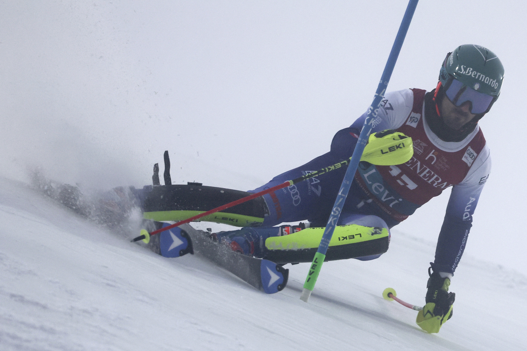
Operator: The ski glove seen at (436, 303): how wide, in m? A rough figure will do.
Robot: Probably around 0.1 meters.
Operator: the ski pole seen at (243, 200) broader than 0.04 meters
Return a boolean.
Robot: False
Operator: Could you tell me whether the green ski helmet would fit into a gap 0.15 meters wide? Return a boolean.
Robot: False
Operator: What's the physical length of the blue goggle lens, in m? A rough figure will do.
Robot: Best guess, 0.2 meters.
